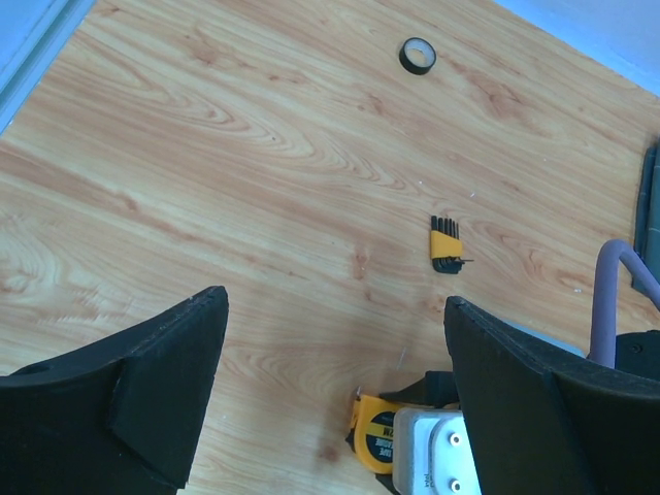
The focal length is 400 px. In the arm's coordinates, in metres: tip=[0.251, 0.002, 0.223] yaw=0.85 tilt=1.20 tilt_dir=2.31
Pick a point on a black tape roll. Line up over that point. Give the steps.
Black tape roll: at (418, 67)
Going straight down, the gripper lands at: (266, 343)
Gap right in the image: about 0.144 m
Gap up in the image: about 0.314 m
Image right, in the arm's axes = (cos(yaw), sin(yaw)) = (cos(0.85), sin(0.85)) = (0.660, 0.751)
Image up, in the arm's axes = (-sin(yaw), cos(yaw)) = (-0.751, 0.660)
Move = gap right * image right + gap up * image up = 0.144 * (0.660, 0.751) + 0.314 * (-0.751, 0.660) = (-0.141, 0.315) m
Target = tip + move = (0.251, 0.002) + (-0.141, 0.315) = (0.110, 0.317) m
Distance to move = sqrt((-0.141)^2 + 0.315^2) = 0.345 m
Already lined up (within 0.02 m)? 0.345 >= 0.02, so no
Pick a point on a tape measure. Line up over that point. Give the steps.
Tape measure: at (369, 438)
Going straight down, the gripper lands at: (266, 343)
Gap right in the image: about 0.087 m
Gap up in the image: about -0.074 m
Image right, in the arm's axes = (cos(yaw), sin(yaw)) = (cos(0.85), sin(0.85)) = (0.660, 0.751)
Image up, in the arm's axes = (-sin(yaw), cos(yaw)) = (-0.751, 0.660)
Move = gap right * image right + gap up * image up = 0.087 * (0.660, 0.751) + (-0.074) * (-0.751, 0.660) = (0.113, 0.016) m
Target = tip + move = (0.251, 0.002) + (0.113, 0.016) = (0.364, 0.018) m
Distance to move = sqrt(0.113^2 + 0.016^2) = 0.114 m
Already lined up (within 0.02 m)? 0.114 >= 0.02, so no
